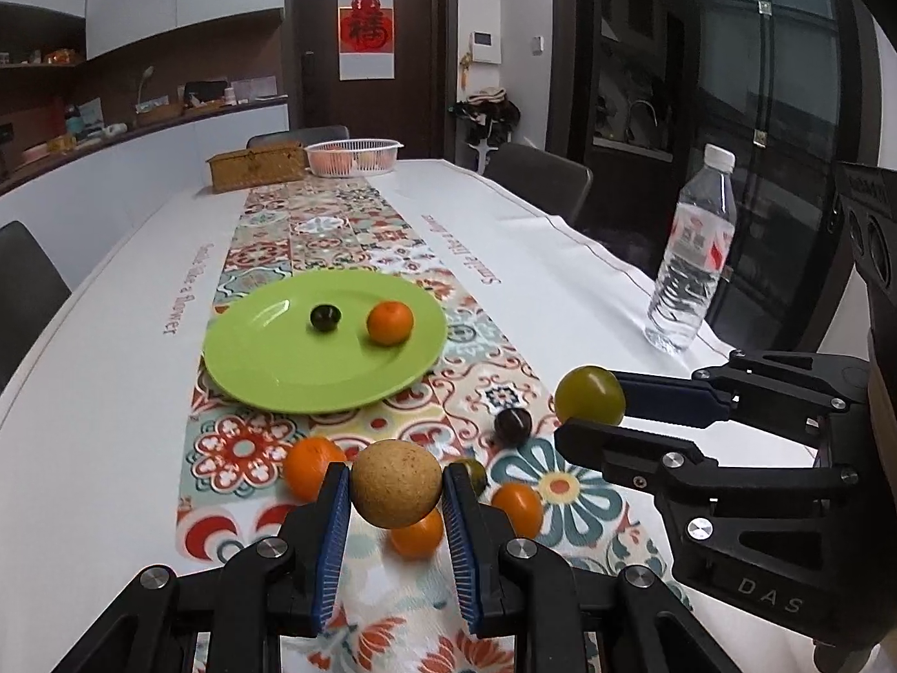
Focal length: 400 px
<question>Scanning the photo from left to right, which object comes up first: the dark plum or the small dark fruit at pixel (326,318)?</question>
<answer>the small dark fruit</answer>
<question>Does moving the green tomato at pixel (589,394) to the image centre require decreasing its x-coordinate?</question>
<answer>yes</answer>
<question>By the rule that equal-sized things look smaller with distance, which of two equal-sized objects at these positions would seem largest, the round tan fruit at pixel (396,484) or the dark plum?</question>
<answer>the round tan fruit</answer>
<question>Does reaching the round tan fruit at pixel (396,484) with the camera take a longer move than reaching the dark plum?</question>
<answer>no</answer>
